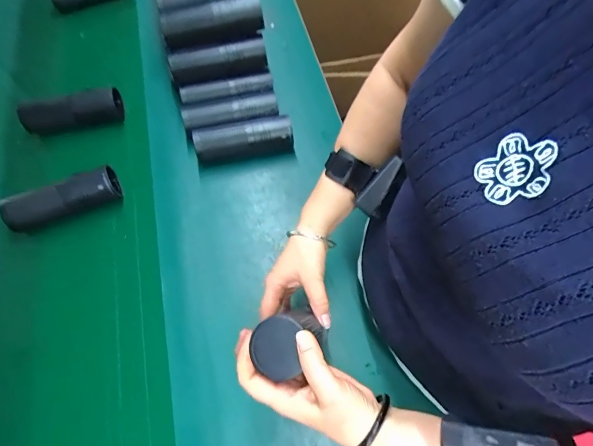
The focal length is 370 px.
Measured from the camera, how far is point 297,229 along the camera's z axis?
1.404 ft

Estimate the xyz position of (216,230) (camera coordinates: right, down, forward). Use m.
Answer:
(-0.129, 0.011, 0.585)

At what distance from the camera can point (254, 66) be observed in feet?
2.216

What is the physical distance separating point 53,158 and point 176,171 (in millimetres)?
239

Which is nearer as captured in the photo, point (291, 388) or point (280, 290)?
point (291, 388)

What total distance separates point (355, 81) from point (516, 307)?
1.327 metres

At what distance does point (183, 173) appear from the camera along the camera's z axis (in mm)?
651

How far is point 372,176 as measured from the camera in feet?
1.344

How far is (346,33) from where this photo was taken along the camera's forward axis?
147.0 cm

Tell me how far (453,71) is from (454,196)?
0.240 feet

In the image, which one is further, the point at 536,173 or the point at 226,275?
the point at 226,275

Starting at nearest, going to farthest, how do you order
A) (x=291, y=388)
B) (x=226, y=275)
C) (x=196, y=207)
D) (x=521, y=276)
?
1. (x=521, y=276)
2. (x=291, y=388)
3. (x=226, y=275)
4. (x=196, y=207)

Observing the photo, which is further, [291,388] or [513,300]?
[291,388]

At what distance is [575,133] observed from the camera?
164 millimetres

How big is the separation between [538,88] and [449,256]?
0.313 feet

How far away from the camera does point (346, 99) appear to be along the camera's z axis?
1.312 meters

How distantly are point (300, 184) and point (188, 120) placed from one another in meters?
0.221

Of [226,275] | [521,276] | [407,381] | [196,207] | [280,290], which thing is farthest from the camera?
[196,207]

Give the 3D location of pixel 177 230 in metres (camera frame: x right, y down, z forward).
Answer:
(-0.195, 0.012, 0.599)

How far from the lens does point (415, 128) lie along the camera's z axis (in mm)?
233

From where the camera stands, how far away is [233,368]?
522 mm

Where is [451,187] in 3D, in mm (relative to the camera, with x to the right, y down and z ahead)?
(88, -20, 208)
